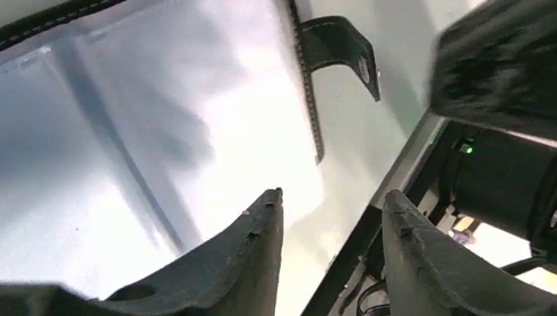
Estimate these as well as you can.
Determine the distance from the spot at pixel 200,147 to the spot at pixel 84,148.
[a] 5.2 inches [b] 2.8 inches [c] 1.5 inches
c
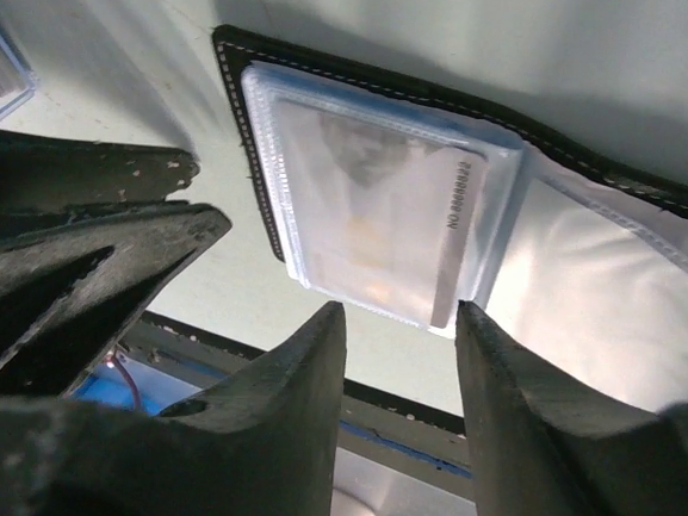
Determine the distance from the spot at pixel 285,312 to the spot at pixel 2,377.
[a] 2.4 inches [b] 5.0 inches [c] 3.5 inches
b
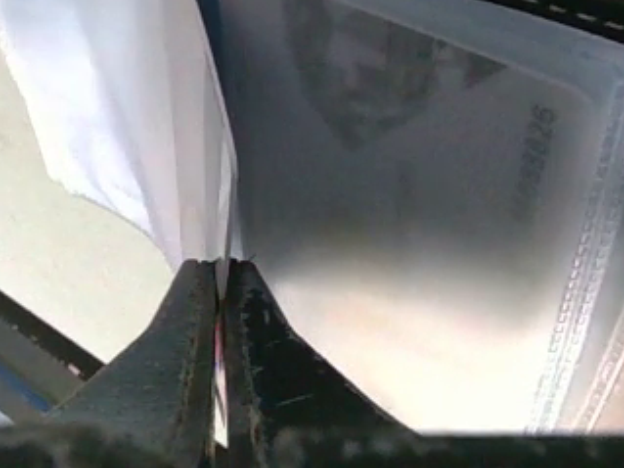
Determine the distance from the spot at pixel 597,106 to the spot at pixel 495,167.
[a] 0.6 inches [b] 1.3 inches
a
